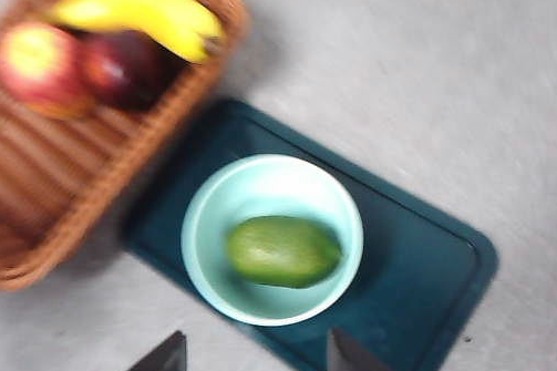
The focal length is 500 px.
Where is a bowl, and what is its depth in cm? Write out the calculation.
Pixel: (264, 184)
Edge pixels: (182, 240), (362, 240)
Size in pixels = 362 - 182 = 180 px
Real size ~ 12.3 cm
Distance = focal length * real size / size in pixels = 500 * 12.3 / 180 = 34.2 cm
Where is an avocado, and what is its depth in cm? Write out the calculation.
Pixel: (281, 250)
Edge pixels: (226, 251), (340, 251)
Size in pixels = 340 - 226 = 114 px
Real size ~ 8.0 cm
Distance = focal length * real size / size in pixels = 500 * 8.0 / 114 = 35.1 cm
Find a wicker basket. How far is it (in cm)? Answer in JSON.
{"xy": [10, 184], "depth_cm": 43.9}
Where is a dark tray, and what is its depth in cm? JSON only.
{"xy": [426, 269], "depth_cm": 37.1}
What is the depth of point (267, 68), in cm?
44.1
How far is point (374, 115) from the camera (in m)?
0.415
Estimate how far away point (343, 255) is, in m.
0.351
